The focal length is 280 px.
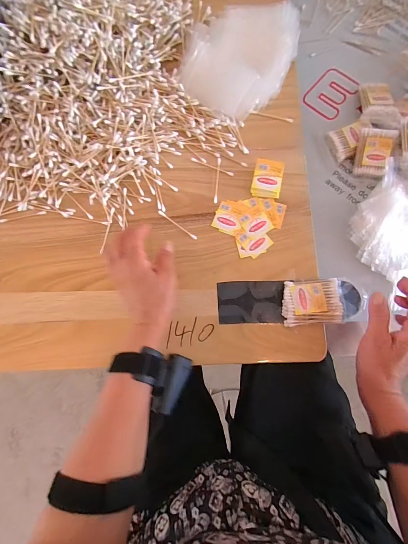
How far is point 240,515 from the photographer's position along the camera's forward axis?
27.2 centimetres

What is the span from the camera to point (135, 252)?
328mm

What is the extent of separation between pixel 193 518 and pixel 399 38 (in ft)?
2.633

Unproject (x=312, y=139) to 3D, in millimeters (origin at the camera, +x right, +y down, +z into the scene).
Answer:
(194, -237, 495)

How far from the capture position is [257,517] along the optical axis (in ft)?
0.898

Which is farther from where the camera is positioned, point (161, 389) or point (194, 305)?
point (194, 305)

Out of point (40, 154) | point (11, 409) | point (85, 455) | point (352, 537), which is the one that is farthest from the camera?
point (11, 409)

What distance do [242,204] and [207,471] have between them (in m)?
0.362

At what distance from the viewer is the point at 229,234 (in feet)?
1.353

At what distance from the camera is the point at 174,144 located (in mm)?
429

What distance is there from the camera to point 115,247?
0.347 meters

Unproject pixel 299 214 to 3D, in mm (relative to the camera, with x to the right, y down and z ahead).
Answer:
(143, -86, 415)

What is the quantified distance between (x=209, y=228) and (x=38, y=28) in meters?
0.338

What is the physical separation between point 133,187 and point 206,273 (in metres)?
0.172

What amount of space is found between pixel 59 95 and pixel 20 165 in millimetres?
118

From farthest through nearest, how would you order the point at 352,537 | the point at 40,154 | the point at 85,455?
the point at 40,154, the point at 352,537, the point at 85,455

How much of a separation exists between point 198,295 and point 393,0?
0.665m

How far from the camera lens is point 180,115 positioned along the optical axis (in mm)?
430

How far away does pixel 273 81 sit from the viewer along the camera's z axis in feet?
1.391

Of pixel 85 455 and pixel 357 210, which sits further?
pixel 357 210

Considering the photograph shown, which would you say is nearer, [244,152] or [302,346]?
[302,346]

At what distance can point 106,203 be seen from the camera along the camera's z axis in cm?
41.7

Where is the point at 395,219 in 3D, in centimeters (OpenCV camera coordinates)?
(29.3, -8.0, 42.4)
